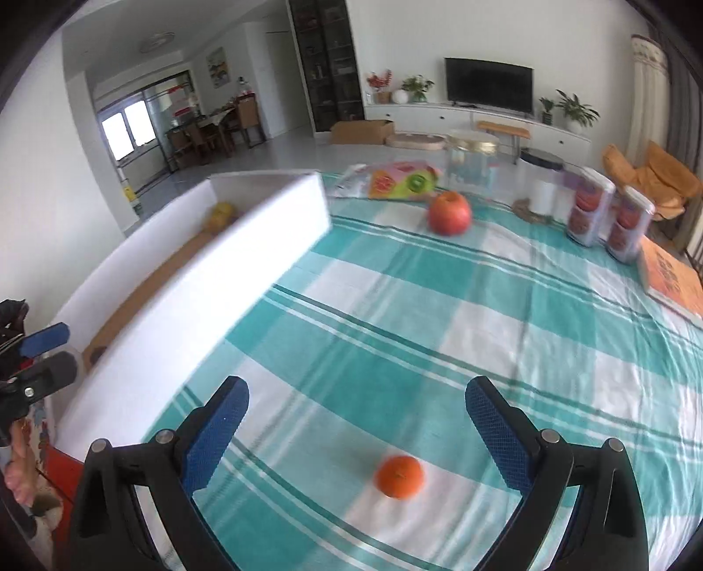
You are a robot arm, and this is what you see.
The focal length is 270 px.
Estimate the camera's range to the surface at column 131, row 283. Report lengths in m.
0.385 metres
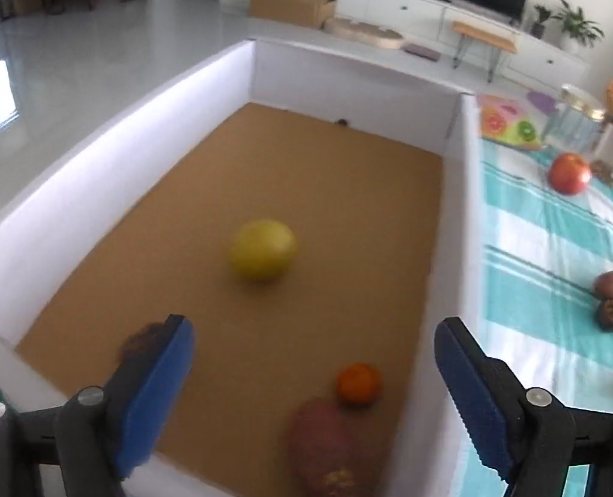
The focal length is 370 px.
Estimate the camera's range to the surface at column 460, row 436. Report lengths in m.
0.141 metres
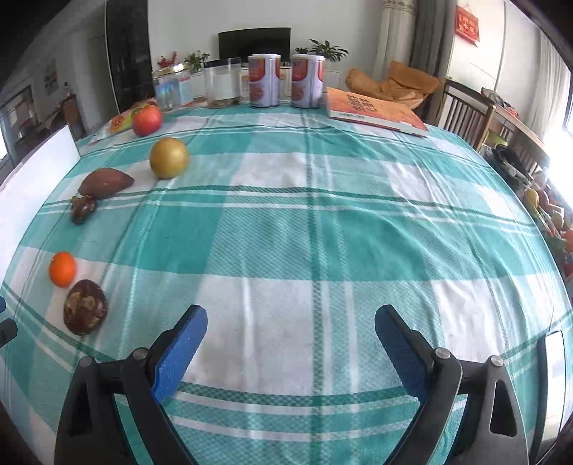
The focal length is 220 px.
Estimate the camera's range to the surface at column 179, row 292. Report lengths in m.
0.137 metres
